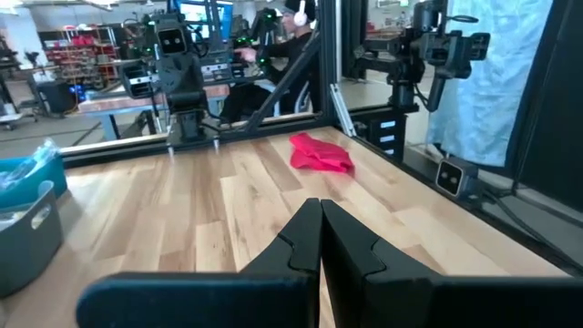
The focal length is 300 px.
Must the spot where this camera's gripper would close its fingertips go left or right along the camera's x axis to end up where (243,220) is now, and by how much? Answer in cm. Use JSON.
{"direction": "left", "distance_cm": 8.1}

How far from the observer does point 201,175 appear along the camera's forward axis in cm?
57.5

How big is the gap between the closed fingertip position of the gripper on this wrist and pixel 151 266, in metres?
0.32

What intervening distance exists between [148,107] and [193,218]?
54.45 inches

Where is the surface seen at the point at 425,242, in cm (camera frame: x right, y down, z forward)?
(15.8, 9.0, 34.9)

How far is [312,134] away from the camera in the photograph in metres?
0.76

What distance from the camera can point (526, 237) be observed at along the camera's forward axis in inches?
13.30

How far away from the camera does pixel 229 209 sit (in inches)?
17.99

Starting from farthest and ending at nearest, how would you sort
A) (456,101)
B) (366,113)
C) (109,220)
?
1. (456,101)
2. (366,113)
3. (109,220)

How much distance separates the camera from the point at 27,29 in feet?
14.18

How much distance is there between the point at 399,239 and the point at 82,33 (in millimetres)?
5900

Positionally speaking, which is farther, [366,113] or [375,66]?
[375,66]

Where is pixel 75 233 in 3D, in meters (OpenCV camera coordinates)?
(-0.318, 0.098, 0.425)

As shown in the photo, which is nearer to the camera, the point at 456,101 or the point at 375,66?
the point at 375,66

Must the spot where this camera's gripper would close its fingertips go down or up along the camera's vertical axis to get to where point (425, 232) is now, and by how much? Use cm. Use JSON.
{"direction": "down", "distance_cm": 6.3}

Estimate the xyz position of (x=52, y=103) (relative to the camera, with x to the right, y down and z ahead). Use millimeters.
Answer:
(-3831, -1007, 4640)

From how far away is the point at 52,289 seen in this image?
328 millimetres

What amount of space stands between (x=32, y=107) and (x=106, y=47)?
58.04 inches

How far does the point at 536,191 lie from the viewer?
6.232ft

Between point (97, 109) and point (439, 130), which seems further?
point (439, 130)

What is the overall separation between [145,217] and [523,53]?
89.15 inches

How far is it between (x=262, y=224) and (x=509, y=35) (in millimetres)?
2189

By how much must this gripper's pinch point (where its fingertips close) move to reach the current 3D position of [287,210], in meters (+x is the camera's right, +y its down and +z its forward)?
(-0.019, 0.046, 0.329)

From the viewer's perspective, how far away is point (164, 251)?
0.37 metres

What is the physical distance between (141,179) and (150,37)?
0.27m

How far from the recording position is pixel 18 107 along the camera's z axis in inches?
177.94

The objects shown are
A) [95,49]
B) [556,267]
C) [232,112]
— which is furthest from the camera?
[95,49]
